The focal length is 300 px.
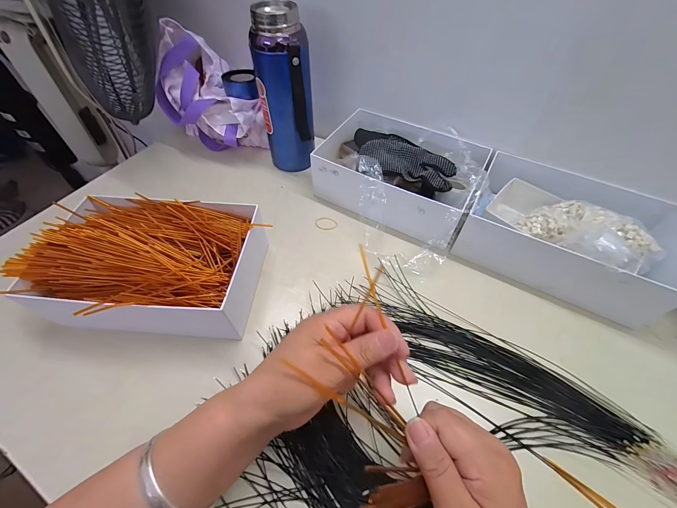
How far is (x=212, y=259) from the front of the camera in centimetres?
36.0

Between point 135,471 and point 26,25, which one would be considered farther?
point 26,25

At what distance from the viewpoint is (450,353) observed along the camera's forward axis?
1.111 ft

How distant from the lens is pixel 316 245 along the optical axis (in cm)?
43.4

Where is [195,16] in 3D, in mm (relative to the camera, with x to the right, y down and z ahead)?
(-234, -388, 484)

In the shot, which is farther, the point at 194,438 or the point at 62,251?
the point at 62,251

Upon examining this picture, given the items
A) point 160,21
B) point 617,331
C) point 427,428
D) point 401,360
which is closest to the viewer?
point 427,428

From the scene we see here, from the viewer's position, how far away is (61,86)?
51.0 centimetres

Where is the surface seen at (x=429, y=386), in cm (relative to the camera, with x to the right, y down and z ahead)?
(9.9, 14.4, 32.2)

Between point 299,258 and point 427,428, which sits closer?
point 427,428

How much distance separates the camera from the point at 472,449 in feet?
0.650

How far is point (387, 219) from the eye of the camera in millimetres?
397

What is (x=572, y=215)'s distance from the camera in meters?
0.375

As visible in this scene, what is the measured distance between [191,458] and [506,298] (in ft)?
1.209

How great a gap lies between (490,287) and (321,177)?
282 mm

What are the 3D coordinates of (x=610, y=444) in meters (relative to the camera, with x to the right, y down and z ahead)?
(0.259, 0.180, 0.281)

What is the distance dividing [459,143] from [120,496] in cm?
51.7

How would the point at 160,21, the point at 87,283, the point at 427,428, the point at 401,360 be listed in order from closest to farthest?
1. the point at 427,428
2. the point at 401,360
3. the point at 87,283
4. the point at 160,21

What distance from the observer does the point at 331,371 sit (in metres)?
0.219

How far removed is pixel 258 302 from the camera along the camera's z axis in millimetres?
378

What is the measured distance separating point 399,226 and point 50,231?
409mm

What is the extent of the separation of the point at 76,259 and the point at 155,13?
0.379 meters

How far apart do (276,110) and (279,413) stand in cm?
41.0
